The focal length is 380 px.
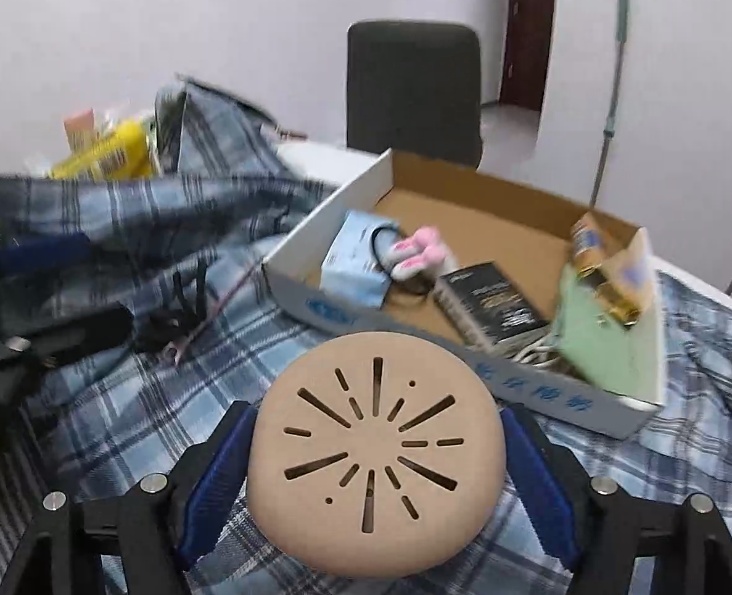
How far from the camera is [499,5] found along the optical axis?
8.962 feet

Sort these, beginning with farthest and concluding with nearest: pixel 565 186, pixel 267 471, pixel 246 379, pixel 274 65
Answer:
1. pixel 274 65
2. pixel 565 186
3. pixel 246 379
4. pixel 267 471

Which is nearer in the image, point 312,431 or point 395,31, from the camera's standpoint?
point 312,431

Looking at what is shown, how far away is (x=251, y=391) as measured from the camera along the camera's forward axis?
0.207 meters

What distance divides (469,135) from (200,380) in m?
1.039

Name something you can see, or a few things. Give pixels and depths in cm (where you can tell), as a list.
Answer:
- black booklet (491, 301): 22.2 cm
- blue tissue pack (354, 257): 24.1 cm
- cardboard box (437, 336)
- plaid shirt (705, 439)
- dark chair (413, 84): 87.5 cm

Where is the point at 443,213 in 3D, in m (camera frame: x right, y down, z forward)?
(0.069, -0.075, 0.326)

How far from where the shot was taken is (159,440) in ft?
0.590

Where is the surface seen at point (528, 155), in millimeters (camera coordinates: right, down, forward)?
(1227, -1082, 2550)

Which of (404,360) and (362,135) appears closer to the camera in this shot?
(404,360)

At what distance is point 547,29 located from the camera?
2696mm

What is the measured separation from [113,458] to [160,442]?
33mm

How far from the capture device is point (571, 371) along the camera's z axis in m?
0.170

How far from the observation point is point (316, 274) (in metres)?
0.271

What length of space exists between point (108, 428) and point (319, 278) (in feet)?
0.578

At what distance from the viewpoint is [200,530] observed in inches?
2.63

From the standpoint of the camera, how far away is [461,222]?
12.45 inches

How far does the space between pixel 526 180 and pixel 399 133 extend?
158.7cm
